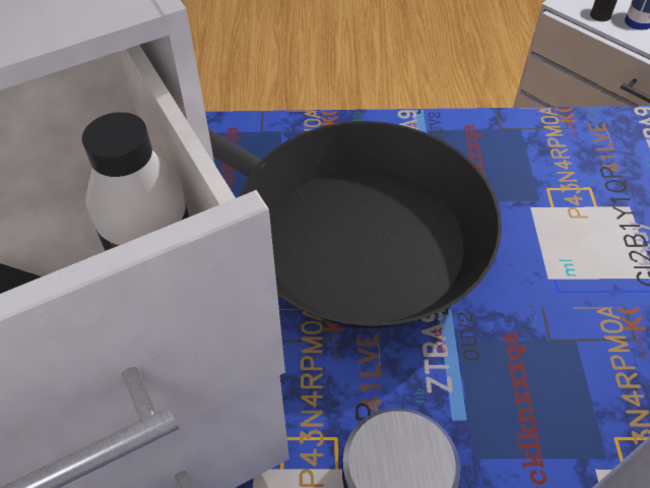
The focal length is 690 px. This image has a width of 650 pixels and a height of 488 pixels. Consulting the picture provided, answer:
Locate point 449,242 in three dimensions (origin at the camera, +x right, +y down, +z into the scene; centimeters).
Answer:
(11.8, -0.1, 66.2)

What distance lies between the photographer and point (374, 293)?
2.056ft

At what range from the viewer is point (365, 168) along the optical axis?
0.720 m

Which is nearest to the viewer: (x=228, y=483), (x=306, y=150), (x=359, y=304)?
(x=228, y=483)

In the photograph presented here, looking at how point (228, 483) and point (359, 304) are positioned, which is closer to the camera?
point (228, 483)

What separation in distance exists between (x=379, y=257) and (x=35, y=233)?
0.314 metres

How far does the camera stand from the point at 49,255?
0.441 meters

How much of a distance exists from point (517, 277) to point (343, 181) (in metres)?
0.196

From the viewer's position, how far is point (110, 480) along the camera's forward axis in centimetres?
40.2

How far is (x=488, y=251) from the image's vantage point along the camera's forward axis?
61.5 cm

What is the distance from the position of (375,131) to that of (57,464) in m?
0.497

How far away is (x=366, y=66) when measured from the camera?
2082 mm

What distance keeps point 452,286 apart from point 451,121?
0.737 feet

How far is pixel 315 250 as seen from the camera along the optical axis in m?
0.656

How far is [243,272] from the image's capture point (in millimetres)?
301

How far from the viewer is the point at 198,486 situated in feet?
1.559

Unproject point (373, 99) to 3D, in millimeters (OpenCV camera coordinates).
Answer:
(139, -416, 1993)

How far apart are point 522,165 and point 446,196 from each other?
0.100 metres

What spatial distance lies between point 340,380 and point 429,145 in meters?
0.257

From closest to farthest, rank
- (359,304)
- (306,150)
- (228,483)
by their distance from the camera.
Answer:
(228,483), (359,304), (306,150)

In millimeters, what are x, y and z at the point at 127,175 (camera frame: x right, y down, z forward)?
(-93, -32, 322)
